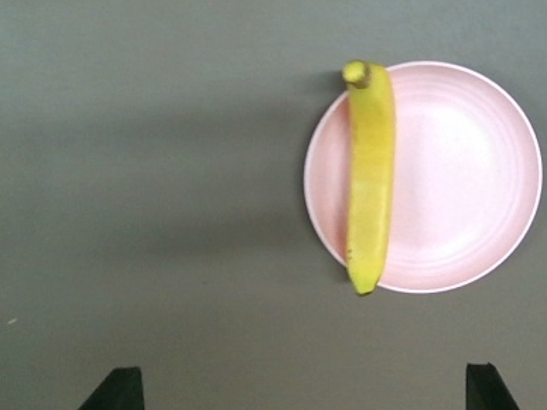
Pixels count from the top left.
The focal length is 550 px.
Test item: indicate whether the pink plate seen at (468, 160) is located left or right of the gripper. right
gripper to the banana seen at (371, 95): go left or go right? right
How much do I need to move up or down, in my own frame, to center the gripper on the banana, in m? up 0.091 metres
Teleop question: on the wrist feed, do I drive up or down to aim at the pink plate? up
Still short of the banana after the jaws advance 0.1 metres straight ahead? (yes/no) yes
